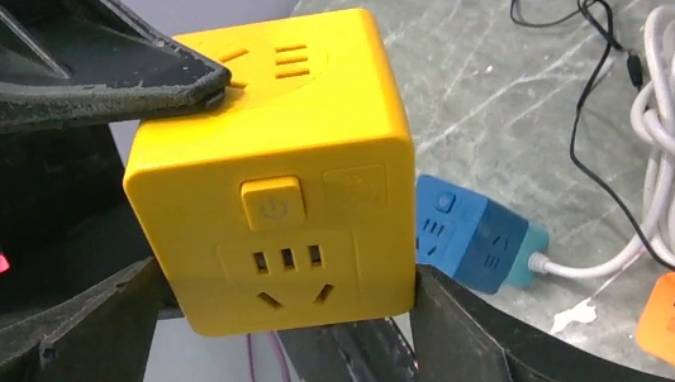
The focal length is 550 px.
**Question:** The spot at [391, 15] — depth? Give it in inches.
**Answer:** 22.7 inches

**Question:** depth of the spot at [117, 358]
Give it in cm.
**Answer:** 11.4 centimeters

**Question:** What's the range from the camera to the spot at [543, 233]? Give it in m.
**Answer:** 0.402 meters

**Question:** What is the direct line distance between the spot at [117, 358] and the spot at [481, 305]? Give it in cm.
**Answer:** 7.7 centimeters

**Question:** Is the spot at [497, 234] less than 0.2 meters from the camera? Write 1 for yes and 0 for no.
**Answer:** 0

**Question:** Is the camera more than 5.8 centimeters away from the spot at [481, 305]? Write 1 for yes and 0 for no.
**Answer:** 1

